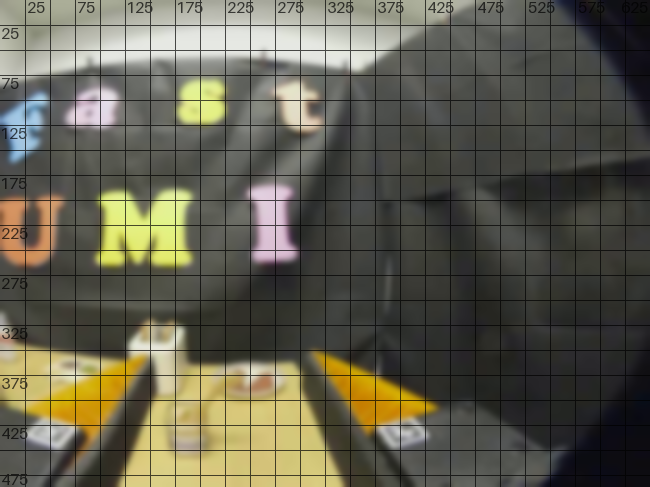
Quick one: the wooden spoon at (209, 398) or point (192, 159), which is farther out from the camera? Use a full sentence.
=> Comparing point (192, 159) with the wooden spoon at (209, 398), the object at greater depth is point (192, 159).
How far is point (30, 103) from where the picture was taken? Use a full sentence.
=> Point (30, 103) has a depth from the camera of 26.4 in.
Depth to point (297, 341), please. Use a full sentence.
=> Measured from the camera, point (297, 341) is 41.3 in away.
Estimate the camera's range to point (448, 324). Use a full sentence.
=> Relative to the camera, point (448, 324) sits at a depth of 35.1 in.
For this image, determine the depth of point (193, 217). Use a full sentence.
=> The camera sees point (193, 217) at a depth of 38.4 in.
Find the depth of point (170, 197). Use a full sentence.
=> Point (170, 197) has a depth from the camera of 37.6 in.
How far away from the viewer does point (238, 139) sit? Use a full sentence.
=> Point (238, 139) is at a depth of 42.6 in.
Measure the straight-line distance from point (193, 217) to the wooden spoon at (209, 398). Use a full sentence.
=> As the crow flies, point (193, 217) to the wooden spoon at (209, 398) is 29.6 in.
